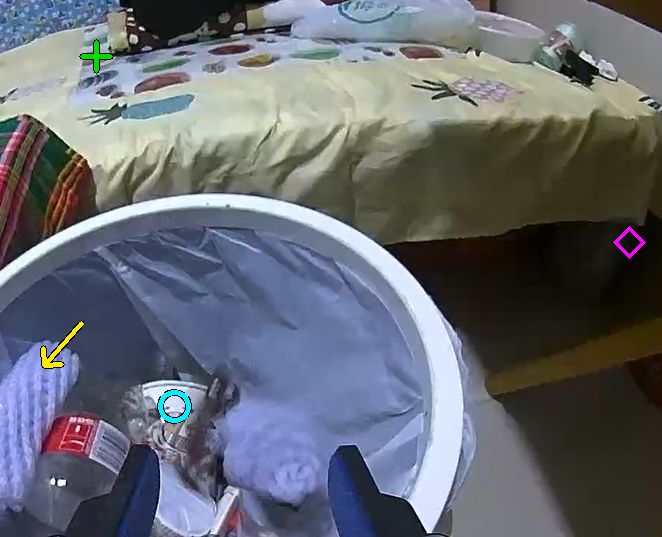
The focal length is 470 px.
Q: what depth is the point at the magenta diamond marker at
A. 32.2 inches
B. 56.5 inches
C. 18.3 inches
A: A.
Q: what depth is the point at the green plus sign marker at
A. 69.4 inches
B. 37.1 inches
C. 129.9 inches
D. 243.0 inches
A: B.
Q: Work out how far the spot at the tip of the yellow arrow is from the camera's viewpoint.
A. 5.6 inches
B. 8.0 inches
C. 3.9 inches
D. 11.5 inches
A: B.
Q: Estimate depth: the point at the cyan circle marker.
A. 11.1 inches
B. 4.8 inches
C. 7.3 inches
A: A.
